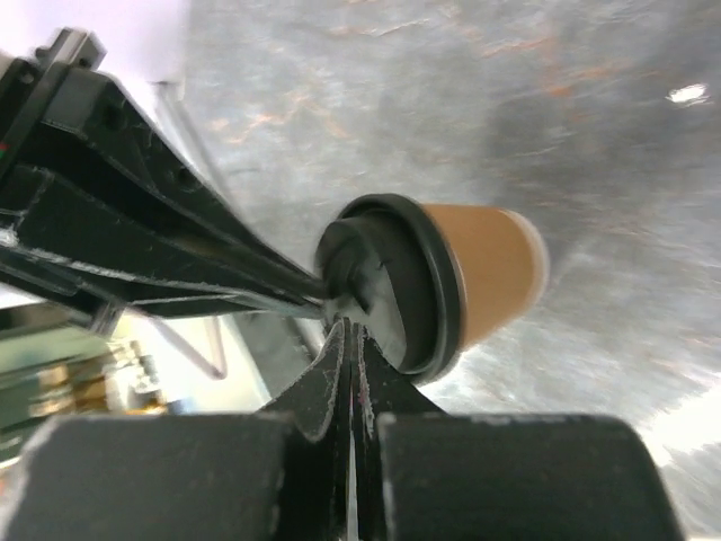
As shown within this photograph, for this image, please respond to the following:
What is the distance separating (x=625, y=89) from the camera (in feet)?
0.62

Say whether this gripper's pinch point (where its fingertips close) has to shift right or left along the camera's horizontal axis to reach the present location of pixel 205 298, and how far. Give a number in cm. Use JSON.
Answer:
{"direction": "left", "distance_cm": 6.2}

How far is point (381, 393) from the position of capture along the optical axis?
8.7 cm

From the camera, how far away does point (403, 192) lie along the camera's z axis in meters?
0.30

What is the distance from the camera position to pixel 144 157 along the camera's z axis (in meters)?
0.14

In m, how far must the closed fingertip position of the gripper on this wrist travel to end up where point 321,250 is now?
0.06

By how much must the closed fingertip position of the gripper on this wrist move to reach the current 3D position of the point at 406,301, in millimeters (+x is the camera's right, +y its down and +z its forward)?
(19, -10, 14)

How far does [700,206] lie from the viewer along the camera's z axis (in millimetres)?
177

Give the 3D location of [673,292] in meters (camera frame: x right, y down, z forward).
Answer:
(0.136, 0.009, 0.189)

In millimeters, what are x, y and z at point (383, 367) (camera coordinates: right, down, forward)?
(6, 23, 103)

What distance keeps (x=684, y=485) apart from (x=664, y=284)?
3.64 inches

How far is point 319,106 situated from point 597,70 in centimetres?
22.2

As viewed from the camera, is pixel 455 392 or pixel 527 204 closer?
pixel 527 204

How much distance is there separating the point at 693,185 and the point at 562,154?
57mm

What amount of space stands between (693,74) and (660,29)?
0.02m

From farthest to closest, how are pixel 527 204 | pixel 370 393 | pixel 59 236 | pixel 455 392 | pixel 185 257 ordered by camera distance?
pixel 455 392 > pixel 527 204 > pixel 185 257 > pixel 59 236 > pixel 370 393

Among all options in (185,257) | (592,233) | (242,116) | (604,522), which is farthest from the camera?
(242,116)

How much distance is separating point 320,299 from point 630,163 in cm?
15.0

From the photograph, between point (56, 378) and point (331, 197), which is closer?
point (331, 197)

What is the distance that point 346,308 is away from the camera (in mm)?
191

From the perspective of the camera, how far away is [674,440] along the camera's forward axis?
7.79 inches

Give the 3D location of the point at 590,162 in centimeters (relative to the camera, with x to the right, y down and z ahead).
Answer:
(11.0, -5.1, 20.6)

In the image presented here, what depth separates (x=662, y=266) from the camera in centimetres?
19.0

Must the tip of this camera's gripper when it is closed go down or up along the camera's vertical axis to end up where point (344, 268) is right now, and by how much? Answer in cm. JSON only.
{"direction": "up", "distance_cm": 2.2}

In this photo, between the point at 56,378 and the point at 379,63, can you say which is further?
the point at 56,378

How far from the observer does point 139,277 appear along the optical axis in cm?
14.6

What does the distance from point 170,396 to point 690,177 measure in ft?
3.18
